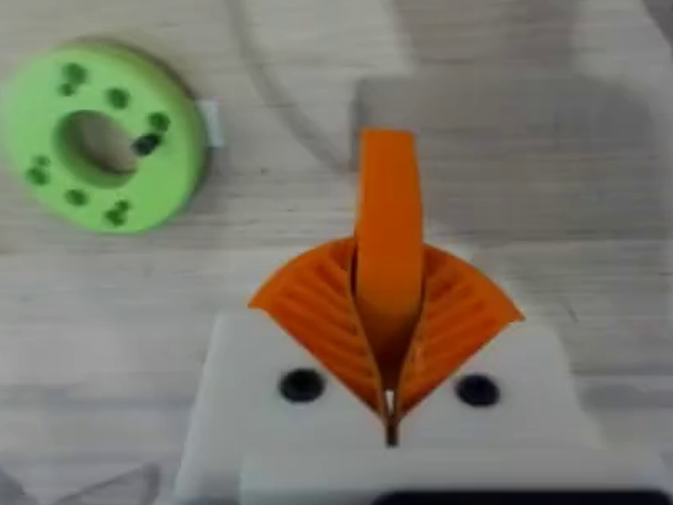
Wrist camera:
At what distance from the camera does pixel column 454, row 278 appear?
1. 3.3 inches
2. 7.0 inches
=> 2
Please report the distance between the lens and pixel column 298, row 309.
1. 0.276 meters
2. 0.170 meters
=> 2
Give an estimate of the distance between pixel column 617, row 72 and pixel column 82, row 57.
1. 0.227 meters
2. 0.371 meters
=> 1
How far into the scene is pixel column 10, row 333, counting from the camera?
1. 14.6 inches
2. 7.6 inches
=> 1
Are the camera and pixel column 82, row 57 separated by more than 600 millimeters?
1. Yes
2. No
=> 2
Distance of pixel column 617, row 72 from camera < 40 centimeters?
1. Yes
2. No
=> 1
